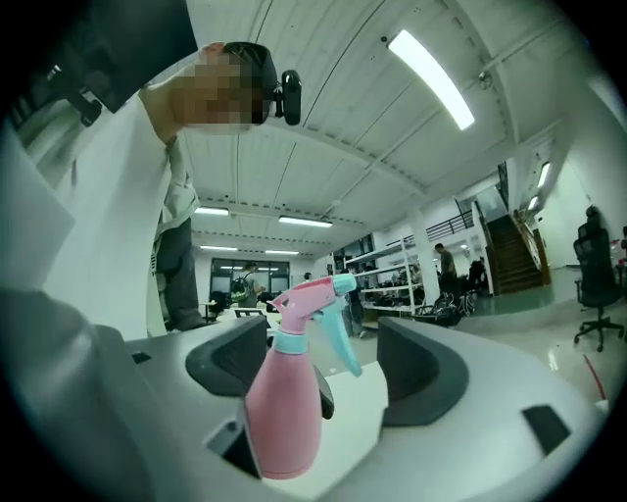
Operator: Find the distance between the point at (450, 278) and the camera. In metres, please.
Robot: 1.925 m
